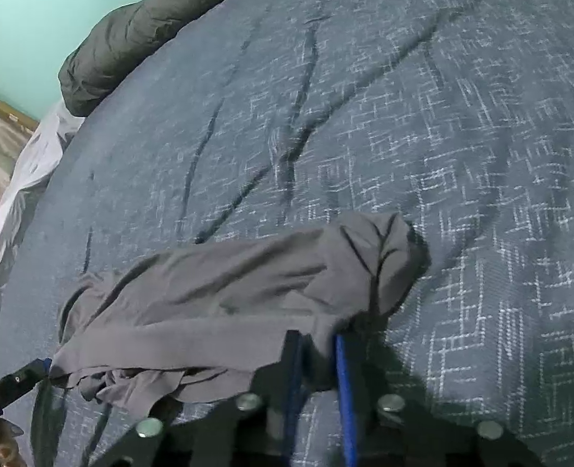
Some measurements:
Input: Need to know the nearer one: the spot at <203, 50> or the spot at <70, 374>.
Output: spot at <70, 374>
Input: How far is the spot at <70, 374> away from the spot at <494, 387> (centimeters)?
Output: 35.5
Input: The spot at <219, 147> — depth (centimeters)?
Output: 28.1
Input: Which is nearer in depth, the spot at <494, 387> or the spot at <320, 231>?
Output: spot at <494, 387>
